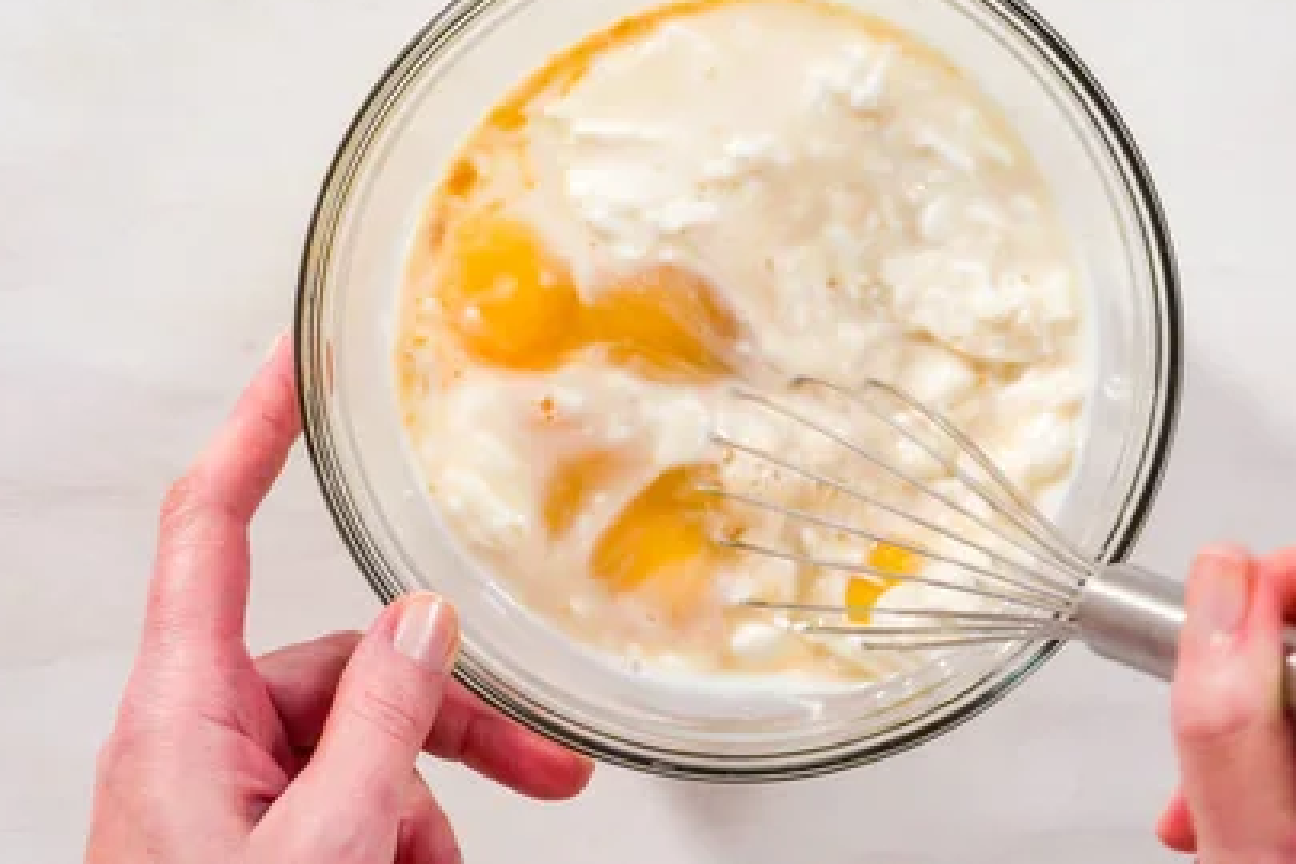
The segment joining the glass mixing bowl at pixel (523, 46) and the point at (225, 120) has a length of 10 centimetres.
The direct distance between the point at (564, 670) and the point at (648, 564) works out to 4 centimetres.
The z-distance from the camera to the point at (648, 564) is 59 centimetres.
The glass mixing bowl at pixel (523, 46) appears at a camera distance of 62 centimetres.
Along the camera's viewing axis, the point at (225, 120) is 66 centimetres out.
The distance from the camera to the point at (628, 196) is 59 centimetres.
